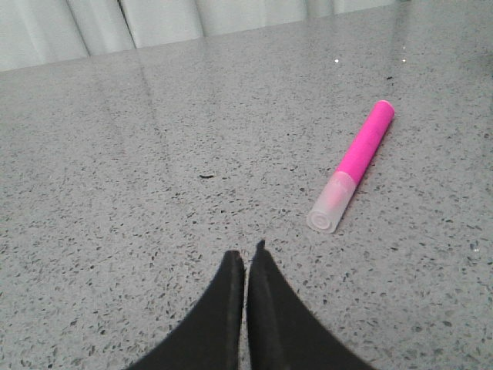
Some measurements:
The gripper's remaining advance to be level with the magenta pen at [354, 164] is 11.2 cm.
Measured sideways from the fingers, the position of the magenta pen at [354, 164] is 6.5 cm to the right.
